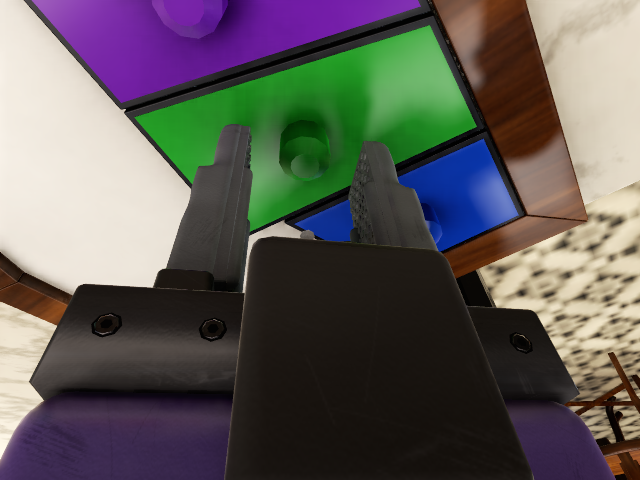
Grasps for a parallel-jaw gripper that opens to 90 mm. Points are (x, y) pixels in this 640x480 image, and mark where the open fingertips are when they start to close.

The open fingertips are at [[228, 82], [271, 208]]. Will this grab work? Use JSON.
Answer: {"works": false, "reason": "misses"}

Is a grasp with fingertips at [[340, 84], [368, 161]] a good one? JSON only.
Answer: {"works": false, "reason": "misses"}

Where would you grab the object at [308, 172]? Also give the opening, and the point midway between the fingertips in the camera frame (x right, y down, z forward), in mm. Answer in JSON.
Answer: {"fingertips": [[253, 146], [353, 143]], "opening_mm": 44, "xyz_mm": [-7, -42, 165]}

